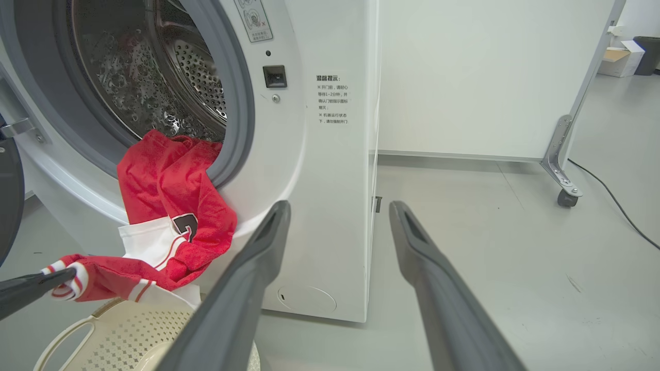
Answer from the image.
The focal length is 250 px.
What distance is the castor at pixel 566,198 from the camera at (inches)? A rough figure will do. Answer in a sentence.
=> Judging by eye, the castor at pixel 566,198 is 28 in from the camera.
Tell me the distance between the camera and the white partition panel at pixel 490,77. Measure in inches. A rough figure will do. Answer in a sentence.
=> In this image, the depth of the white partition panel at pixel 490,77 is roughly 27 in.
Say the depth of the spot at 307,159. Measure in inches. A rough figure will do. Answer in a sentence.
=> The camera sees the spot at 307,159 at a depth of 10 in.
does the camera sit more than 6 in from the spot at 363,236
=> Yes
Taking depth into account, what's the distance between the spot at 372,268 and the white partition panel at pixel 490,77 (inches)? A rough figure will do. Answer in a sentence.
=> The estimated distance from the white partition panel at pixel 490,77 to the spot at 372,268 is 24 in.
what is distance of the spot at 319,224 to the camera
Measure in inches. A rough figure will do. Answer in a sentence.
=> The camera sees the spot at 319,224 at a depth of 13 in.
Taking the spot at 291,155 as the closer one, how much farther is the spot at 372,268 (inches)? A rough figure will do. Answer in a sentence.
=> The extra depth of the spot at 372,268 over the spot at 291,155 is 12 in.
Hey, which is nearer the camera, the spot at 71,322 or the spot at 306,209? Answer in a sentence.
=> Comparing the spot at 71,322 and the spot at 306,209, the smaller distance from the camera belongs to the spot at 306,209.
